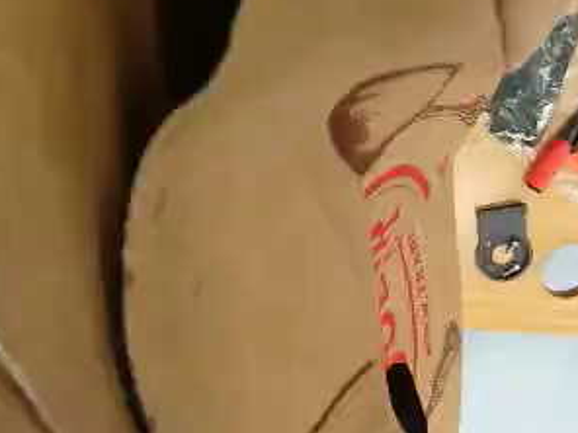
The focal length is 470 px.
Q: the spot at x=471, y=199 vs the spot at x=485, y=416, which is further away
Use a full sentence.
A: For the spot at x=471, y=199 versus the spot at x=485, y=416, the deeper object is the spot at x=485, y=416.
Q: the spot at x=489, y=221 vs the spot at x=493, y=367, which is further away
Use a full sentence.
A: For the spot at x=489, y=221 versus the spot at x=493, y=367, the deeper object is the spot at x=493, y=367.
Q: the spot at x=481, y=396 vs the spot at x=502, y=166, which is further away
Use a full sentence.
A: For the spot at x=481, y=396 versus the spot at x=502, y=166, the deeper object is the spot at x=481, y=396.
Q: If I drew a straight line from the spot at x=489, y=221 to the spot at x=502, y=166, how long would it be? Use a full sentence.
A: The segment joining the spot at x=489, y=221 and the spot at x=502, y=166 has a length of 6.9 centimeters.
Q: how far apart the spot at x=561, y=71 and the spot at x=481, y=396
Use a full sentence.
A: A straight line from the spot at x=561, y=71 to the spot at x=481, y=396 would be 114.9 centimeters long.
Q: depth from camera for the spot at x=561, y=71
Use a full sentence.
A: The spot at x=561, y=71 appears at a camera distance of 51.8 centimeters.
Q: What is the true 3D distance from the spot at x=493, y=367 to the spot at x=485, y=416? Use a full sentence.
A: From the spot at x=493, y=367 to the spot at x=485, y=416 it is 18.3 centimeters.
